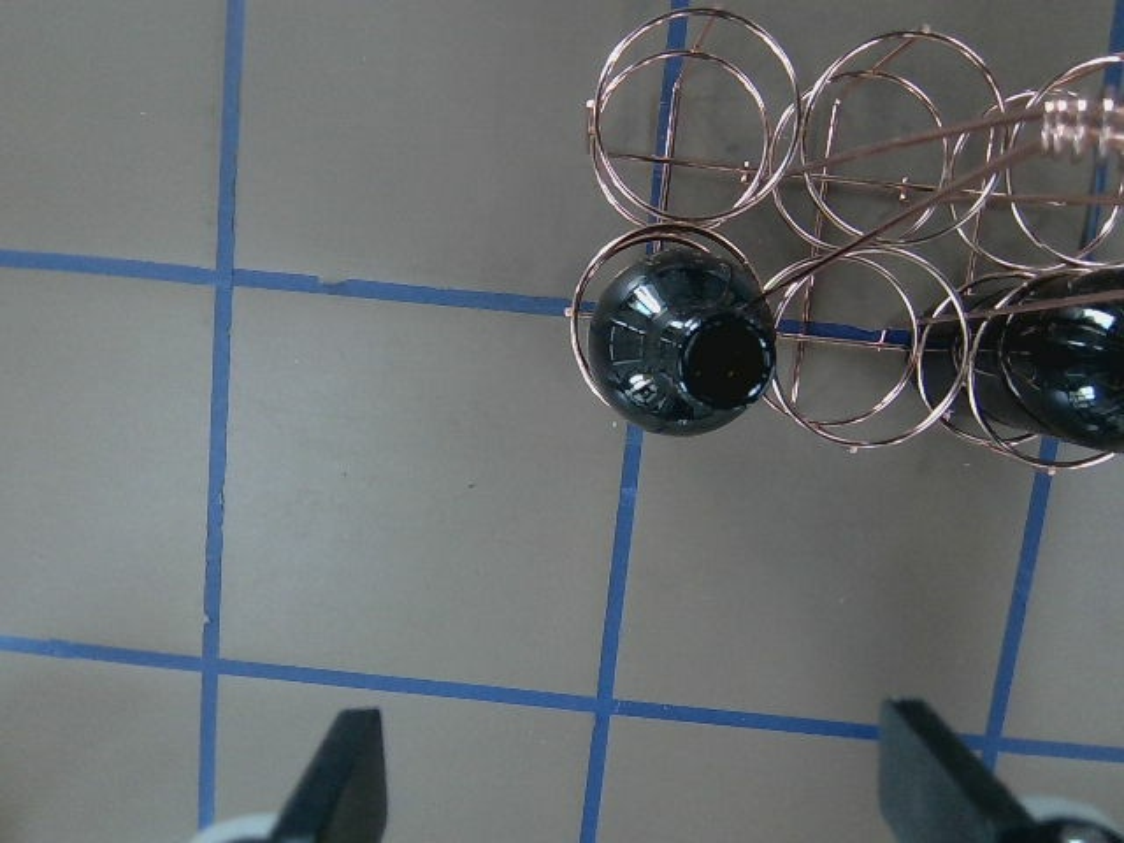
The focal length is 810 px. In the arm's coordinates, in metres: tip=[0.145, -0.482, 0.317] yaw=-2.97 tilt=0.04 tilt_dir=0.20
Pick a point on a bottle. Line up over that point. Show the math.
Bottle: pixel (685, 346)
Going straight down, the gripper lands at: (609, 469)
Gap right in the image ≈ 0.018 m
Gap up in the image ≈ 0.073 m
Image right, in the arm's axes = (cos(yaw), sin(yaw)) = (cos(-2.97), sin(-2.97)) = (-0.985, -0.171)
Image up, in the arm's axes = (-sin(yaw), cos(yaw)) = (0.171, -0.985)
Move = gap right × image right + gap up × image up = 0.018 × (-0.985, -0.171) + 0.073 × (0.171, -0.985) = (-0.005, -0.075) m
Target = tip + move = (0.145, -0.482) + (-0.005, -0.075) = (0.140, -0.557) m
Distance to move = √((-0.005)² + (-0.075)²) = 0.075 m
Already lined up (within 0.02 m)? 0.075 ≥ 0.02, so no
